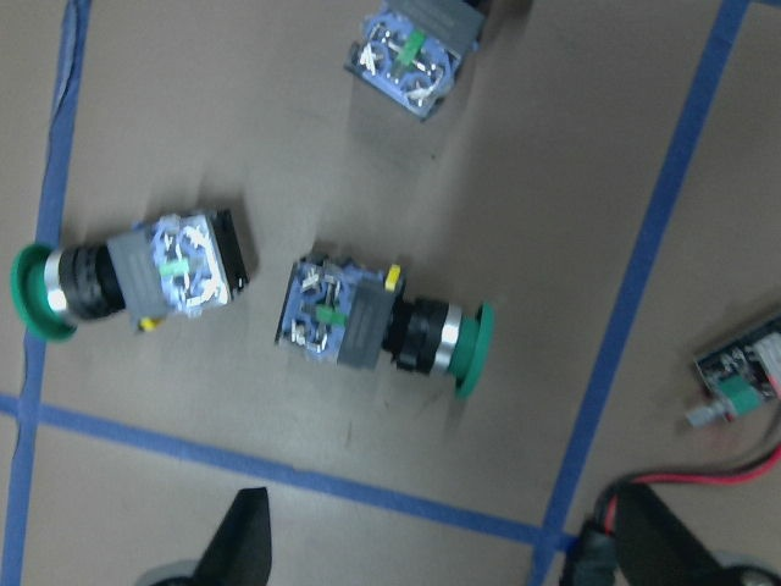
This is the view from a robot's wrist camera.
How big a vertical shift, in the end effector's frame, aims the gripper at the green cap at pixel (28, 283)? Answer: 2.2 inches up
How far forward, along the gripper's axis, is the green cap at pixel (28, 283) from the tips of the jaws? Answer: About 2.2 inches
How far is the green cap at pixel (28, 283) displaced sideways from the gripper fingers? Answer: 5.9 inches to the left
